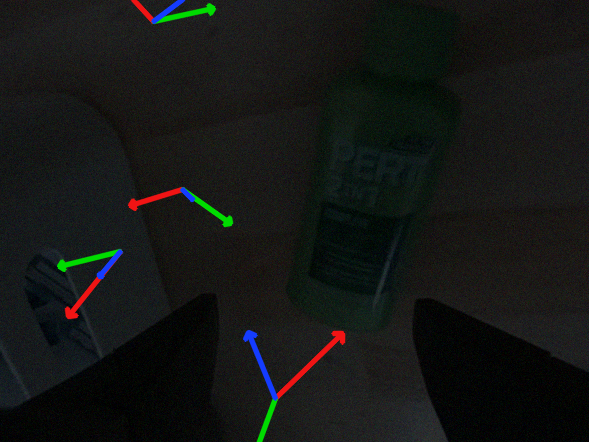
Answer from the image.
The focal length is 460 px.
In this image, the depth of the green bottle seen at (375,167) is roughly 12.4 centimetres.
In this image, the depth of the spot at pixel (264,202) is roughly 16.8 centimetres.
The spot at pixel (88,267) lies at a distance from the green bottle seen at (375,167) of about 9.5 centimetres.
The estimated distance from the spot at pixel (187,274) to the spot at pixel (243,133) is 7.0 centimetres.
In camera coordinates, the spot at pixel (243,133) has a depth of 15.8 centimetres.
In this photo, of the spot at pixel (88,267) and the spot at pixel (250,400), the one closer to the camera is the spot at pixel (88,267).
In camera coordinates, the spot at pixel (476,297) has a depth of 16.5 centimetres.
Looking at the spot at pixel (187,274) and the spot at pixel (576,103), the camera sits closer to the spot at pixel (576,103).
